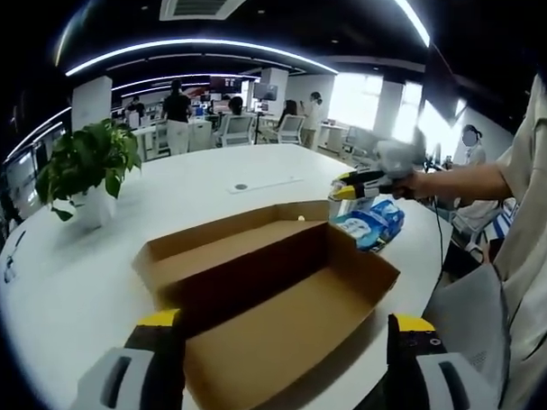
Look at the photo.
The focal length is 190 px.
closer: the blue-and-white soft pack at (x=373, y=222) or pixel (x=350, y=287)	pixel (x=350, y=287)
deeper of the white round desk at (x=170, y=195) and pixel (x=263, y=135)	pixel (x=263, y=135)
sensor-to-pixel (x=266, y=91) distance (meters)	3.26
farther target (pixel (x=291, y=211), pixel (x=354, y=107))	pixel (x=354, y=107)
